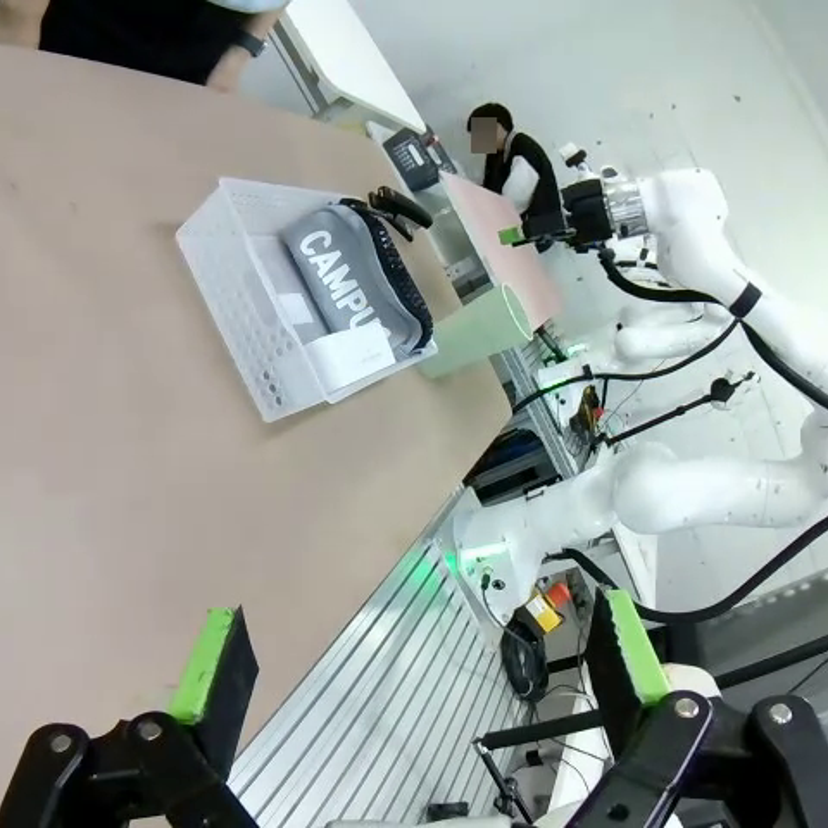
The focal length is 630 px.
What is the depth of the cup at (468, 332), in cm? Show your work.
Real size ≈ 7.4 cm
Opposite edges: (459, 309), (480, 360)
Size in the image = √((480 − 459)² + (360 − 309)²) = 55 px
Distance = focal length × real size ÷ size in the image = 630 × 7.4 ÷ 55 = 84.8 cm
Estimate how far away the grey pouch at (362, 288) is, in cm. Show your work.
Real size ≈ 18.6 cm
Opposite edges: (323, 209), (398, 359)
Size in the image = √((398 − 323)² + (359 − 209)²) = 168 px
Distance = focal length × real size ÷ size in the image = 630 × 18.6 ÷ 168 = 69.8 cm
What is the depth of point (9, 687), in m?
0.272
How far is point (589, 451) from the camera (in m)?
2.252
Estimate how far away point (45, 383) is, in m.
0.367
